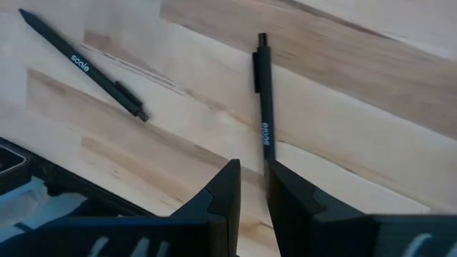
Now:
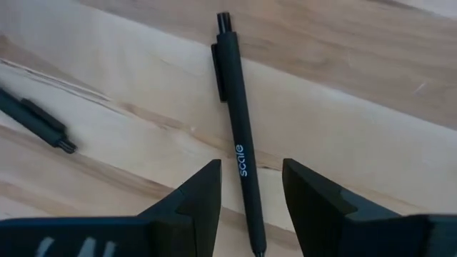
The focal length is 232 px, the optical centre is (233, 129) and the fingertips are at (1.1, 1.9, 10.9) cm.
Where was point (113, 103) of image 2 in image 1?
[179, 88]
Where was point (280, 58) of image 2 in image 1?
[298, 65]
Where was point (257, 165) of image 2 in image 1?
[275, 139]
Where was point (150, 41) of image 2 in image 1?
[210, 48]
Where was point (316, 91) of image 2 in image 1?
[320, 89]
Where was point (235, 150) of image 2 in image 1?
[262, 126]
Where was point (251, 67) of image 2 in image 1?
[278, 70]
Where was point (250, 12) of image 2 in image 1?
[281, 33]
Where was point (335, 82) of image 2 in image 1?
[334, 84]
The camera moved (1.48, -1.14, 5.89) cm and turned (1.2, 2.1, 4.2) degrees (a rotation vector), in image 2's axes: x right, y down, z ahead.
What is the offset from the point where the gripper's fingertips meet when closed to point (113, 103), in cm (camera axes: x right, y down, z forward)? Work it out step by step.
In image 1: (179, 88)
Lens distortion: small
Corrected for the turn = (179, 88) rotated by (-1.2, -2.1, -4.2) degrees = (167, 97)
Disparity in x = 167 - 113 = 54 px
Pixels from centre = 167 - 233 = -66 px
Depth = (focal length * move right - pixels from centre * move ahead) / disparity = (232 * 1.48 - (-66) * 5.89) / 54 = (343.36 - (-388.74)) / 54 = 732.1 / 54 = 13.6 cm
Right of the camera = (x - centre x) * depth / focal length = (113 - 233) * 13.6 / 232 = -7.0 cm
Down from the camera = (y - centre y) * depth / focal length = (103 - 129) * 13.6 / 232 = -1.5 cm
From the fingertips = (right, down, depth) - fingertips = (-7.0, -1.5, 13.6) - (1.1, 1.9, 10.9) = (-8.1, -3.4, 2.7) cm
Would closing now pinch that exact spot? no
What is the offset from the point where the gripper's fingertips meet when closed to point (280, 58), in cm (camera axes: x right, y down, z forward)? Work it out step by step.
In image 1: (298, 65)
Lens distortion: small
Corrected for the turn = (298, 65) rotated by (-1.2, -2.1, -4.2) degrees = (284, 67)
Disparity in y = 67 - 58 = 9 px, too small to triangulate
Depth ≈ 11.8 cm
Right of the camera = (x - centre x) * depth / focal length = (280 - 233) * 11.8 / 232 = 2.4 cm
Down from the camera = (y - centre y) * depth / focal length = (58 - 129) * 11.8 / 232 = -3.6 cm
From the fingertips = (right, down, depth) - fingertips = (2.4, -3.6, 11.8) - (1.1, 1.9, 10.9) = (1.3, -5.5, 0.9) cm
Would closing now pinch that exact spot? no
